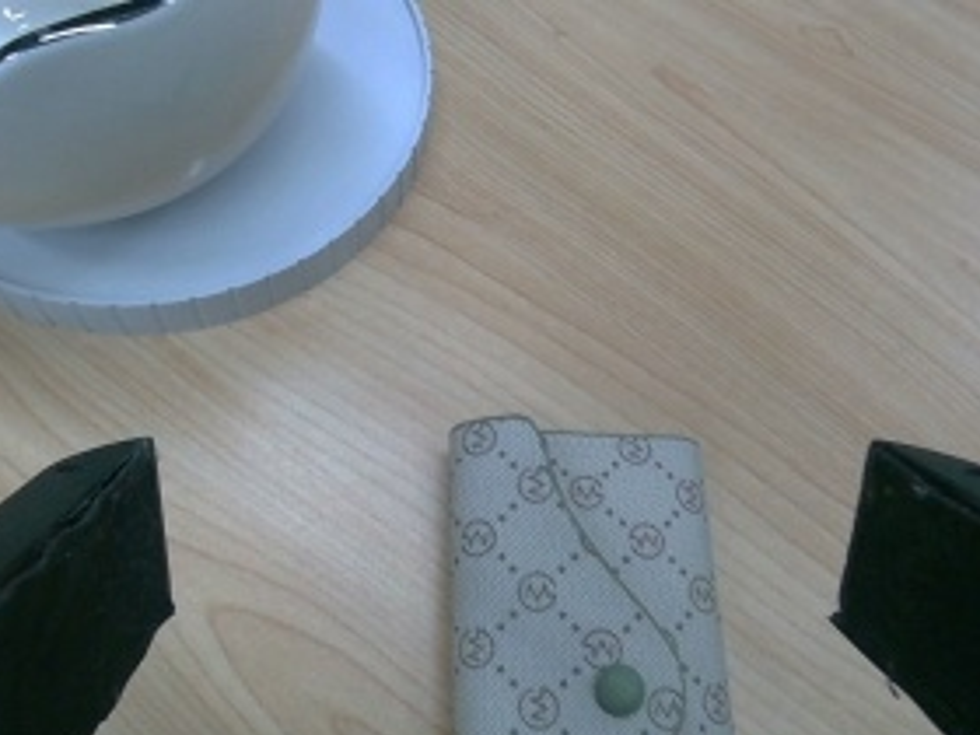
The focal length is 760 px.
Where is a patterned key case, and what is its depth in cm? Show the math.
Location: (596, 645)
Opposite edges: (453, 631), (719, 626)
Apparent size = √((719 − 453)² + (631 − 626)²) = 266 px
True size ≈ 6.2 cm
Depth = focal length × true size ÷ apparent size = 760 × 6.2 ÷ 266 = 17.7 cm
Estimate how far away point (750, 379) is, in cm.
22.0
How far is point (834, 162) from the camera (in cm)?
25.2
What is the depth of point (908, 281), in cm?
23.8
